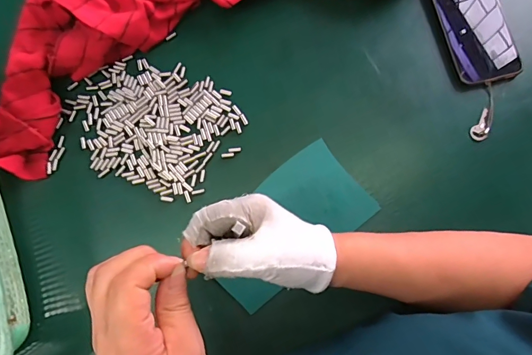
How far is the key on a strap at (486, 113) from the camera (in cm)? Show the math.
Endpoints: (491, 83), (471, 139)
True size ≈ 6.6 cm
Apparent size = √((491 − 471)² + (139 − 83)²) = 59 px
Focal length ≈ 380 px
Distance = focal length × true size ÷ apparent size = 380 × 6.6 ÷ 59 = 42.5 cm
